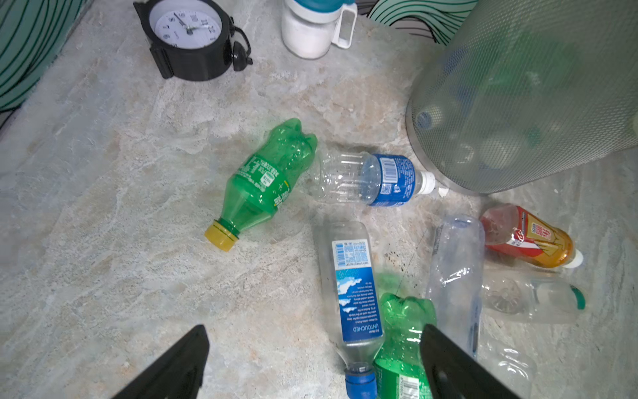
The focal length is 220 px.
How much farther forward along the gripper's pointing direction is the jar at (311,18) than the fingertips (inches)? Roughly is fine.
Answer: 13 inches
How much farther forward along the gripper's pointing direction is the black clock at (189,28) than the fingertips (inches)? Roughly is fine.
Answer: 12 inches
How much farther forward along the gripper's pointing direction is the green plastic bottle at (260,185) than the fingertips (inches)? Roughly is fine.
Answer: 6 inches
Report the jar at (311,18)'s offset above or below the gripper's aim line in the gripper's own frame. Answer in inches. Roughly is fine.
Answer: Up: 6 inches
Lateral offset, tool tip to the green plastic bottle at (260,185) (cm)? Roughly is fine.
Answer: Left: 5 centimeters
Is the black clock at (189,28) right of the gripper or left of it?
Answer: Left
